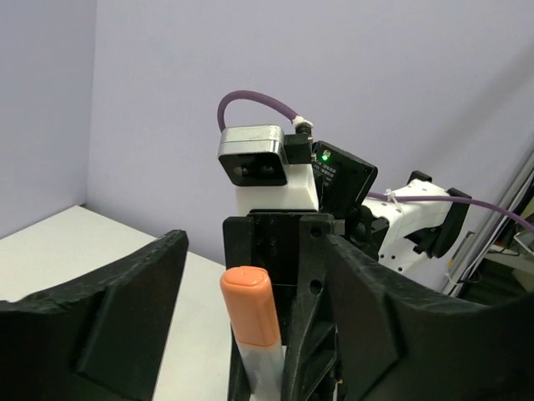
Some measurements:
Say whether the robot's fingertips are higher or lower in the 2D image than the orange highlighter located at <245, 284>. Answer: Higher
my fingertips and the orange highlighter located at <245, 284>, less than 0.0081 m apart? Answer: No
